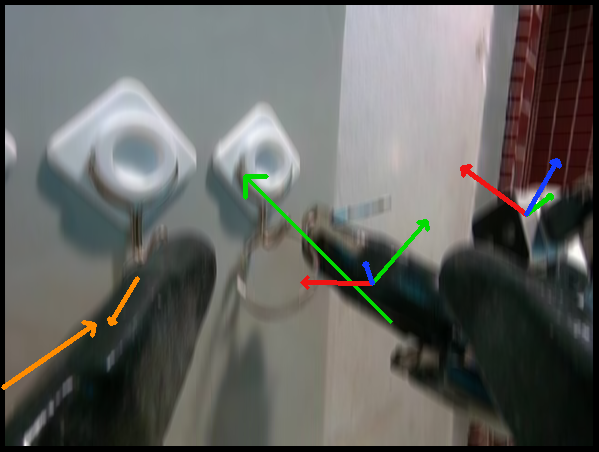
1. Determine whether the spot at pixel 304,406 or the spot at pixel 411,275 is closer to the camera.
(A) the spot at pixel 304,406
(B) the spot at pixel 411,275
B
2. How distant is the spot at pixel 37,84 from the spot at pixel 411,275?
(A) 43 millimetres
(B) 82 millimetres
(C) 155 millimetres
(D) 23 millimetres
C
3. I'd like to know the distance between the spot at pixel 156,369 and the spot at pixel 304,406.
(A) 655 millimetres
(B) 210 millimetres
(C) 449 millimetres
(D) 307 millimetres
B
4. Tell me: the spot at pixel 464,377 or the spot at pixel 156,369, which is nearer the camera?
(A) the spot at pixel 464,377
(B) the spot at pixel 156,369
B
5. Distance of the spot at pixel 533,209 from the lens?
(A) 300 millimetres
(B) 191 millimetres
B
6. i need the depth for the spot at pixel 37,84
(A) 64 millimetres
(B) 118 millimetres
B
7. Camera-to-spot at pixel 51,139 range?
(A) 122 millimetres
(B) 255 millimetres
A
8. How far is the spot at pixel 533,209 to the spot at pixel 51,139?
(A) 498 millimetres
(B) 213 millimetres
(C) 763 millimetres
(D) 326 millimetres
B
